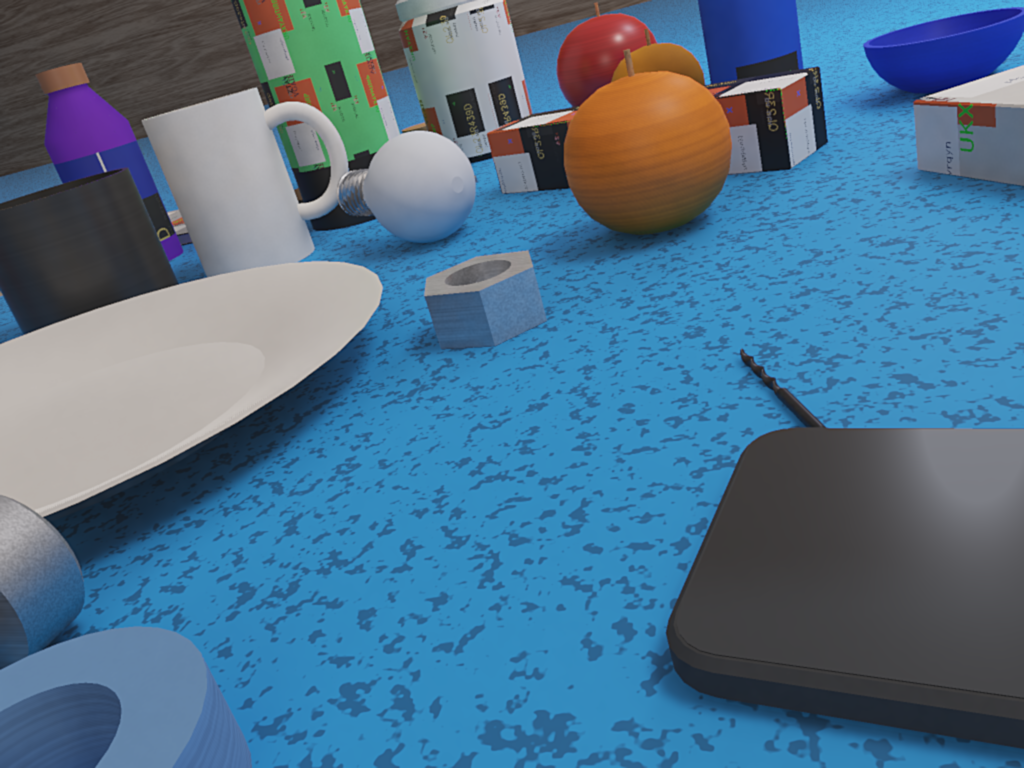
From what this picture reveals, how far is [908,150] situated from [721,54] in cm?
15.1

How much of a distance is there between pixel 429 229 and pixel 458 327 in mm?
154

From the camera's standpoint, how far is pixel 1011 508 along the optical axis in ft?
0.45

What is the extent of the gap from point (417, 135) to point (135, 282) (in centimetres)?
17.0

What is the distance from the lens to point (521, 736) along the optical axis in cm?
13.2

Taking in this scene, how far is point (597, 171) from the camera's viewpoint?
33.2 cm

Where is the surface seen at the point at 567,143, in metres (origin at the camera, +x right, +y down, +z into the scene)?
(0.023, -0.098, 0.347)

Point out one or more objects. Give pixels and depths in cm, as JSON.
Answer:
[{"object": "mug", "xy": [241, 179], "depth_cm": 46.8}, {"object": "bulb", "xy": [413, 187], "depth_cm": 41.7}]

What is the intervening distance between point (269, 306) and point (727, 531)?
27.0 cm

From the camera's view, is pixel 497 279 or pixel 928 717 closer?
pixel 928 717

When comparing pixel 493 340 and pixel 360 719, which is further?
pixel 493 340

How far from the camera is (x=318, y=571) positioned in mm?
189

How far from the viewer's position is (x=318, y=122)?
48.5 cm

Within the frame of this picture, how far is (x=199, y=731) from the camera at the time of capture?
0.410 ft

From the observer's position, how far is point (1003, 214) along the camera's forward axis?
0.28 meters

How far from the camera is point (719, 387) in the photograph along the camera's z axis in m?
0.22

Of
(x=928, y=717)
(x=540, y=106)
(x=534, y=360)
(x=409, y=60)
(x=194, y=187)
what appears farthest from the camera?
(x=540, y=106)

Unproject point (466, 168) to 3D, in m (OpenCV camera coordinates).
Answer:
(-0.023, -0.109, 0.432)
